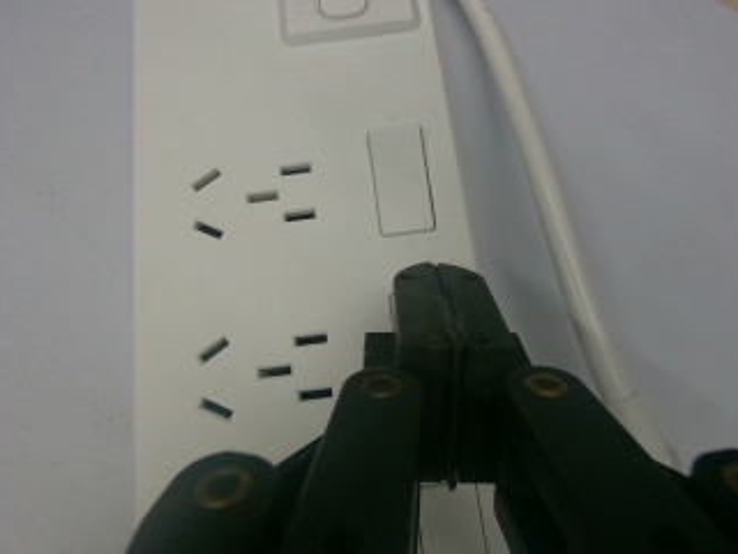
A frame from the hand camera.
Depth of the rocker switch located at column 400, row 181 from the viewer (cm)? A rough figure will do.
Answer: Depth: 13 cm.
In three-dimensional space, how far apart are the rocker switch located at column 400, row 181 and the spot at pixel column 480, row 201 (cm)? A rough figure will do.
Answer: About 3 cm.
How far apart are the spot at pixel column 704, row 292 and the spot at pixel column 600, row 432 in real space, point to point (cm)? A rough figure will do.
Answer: My estimate is 10 cm.
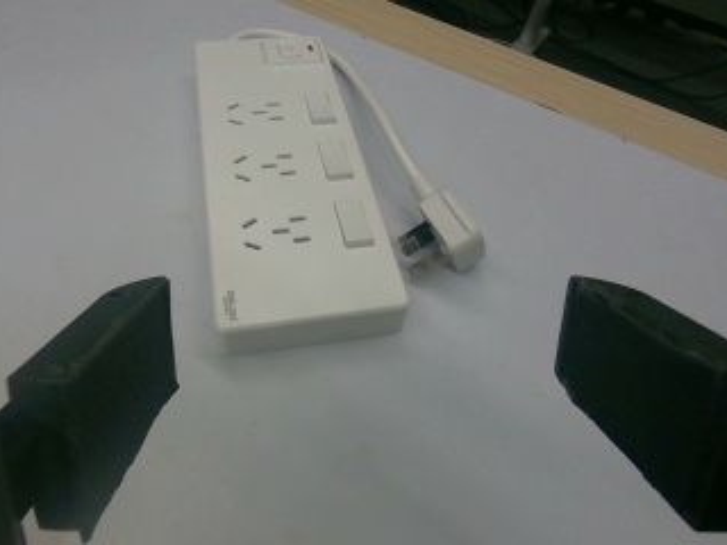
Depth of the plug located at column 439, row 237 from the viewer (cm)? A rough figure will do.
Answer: Depth: 24 cm.
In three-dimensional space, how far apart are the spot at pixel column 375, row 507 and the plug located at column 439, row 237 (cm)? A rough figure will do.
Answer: About 12 cm.
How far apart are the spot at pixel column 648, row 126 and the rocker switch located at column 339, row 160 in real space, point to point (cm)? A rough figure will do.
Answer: My estimate is 25 cm.
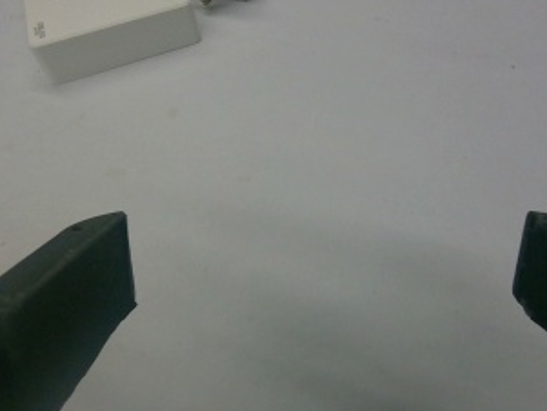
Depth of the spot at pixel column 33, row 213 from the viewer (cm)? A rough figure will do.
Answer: Depth: 17 cm.
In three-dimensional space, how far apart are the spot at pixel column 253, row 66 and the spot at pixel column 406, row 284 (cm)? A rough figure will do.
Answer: About 14 cm.
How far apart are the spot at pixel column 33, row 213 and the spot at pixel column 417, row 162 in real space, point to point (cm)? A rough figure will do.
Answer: My estimate is 17 cm.
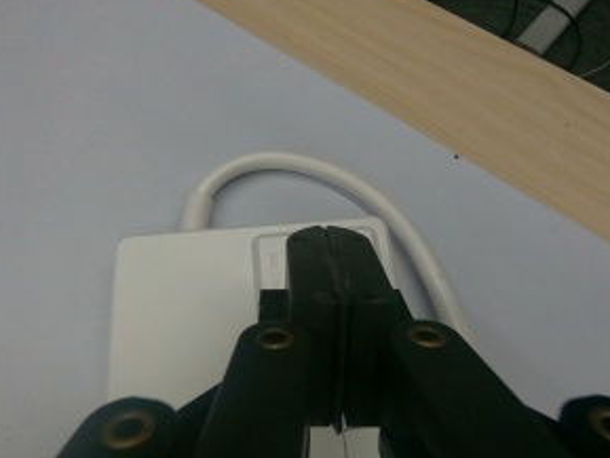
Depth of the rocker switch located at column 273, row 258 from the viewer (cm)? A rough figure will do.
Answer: Depth: 14 cm.
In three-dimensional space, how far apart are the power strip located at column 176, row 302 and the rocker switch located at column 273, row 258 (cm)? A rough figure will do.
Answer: About 3 cm.
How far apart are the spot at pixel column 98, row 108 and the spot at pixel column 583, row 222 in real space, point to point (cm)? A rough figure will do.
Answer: My estimate is 21 cm.
